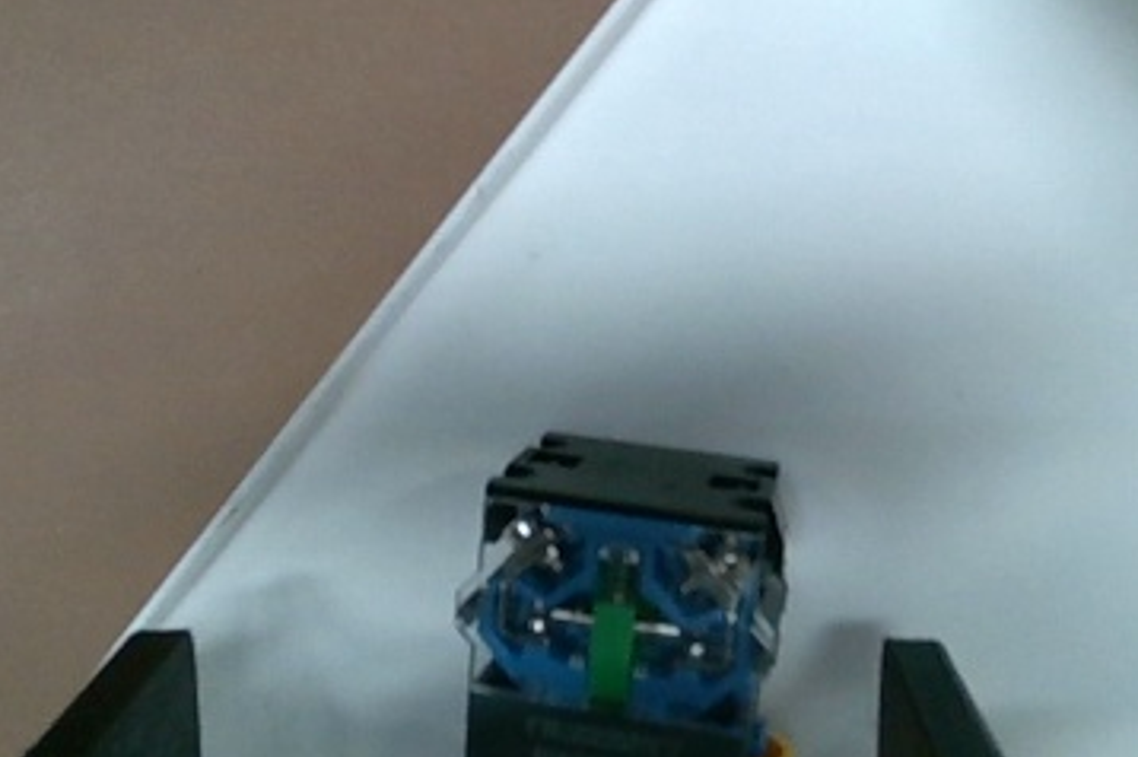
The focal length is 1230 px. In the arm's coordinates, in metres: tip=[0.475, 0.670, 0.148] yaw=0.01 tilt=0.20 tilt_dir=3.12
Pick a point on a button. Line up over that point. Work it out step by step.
Button: pixel (618, 685)
Spot straight below the gripper: (549, 675)
Gap right in the image: about 0.013 m
Gap up in the image: about 0.010 m
Image right, in the arm's axes = (cos(yaw), sin(yaw)) = (cos(0.01), sin(0.01)) = (1.000, 0.010)
Image up, in the arm's axes = (-sin(yaw), cos(yaw)) = (-0.010, 1.000)
Move = gap right * image right + gap up * image up = 0.013 * (1.000, 0.010) + 0.010 * (-0.010, 1.000) = (0.013, 0.010) m
Target = tip + move = (0.475, 0.670) + (0.013, 0.010) = (0.488, 0.680) m
Distance to move = sqrt(0.013^2 + 0.010^2) = 0.016 m
Lined up before moving (within 0.02 m)? 0.016 < 0.02, so yes
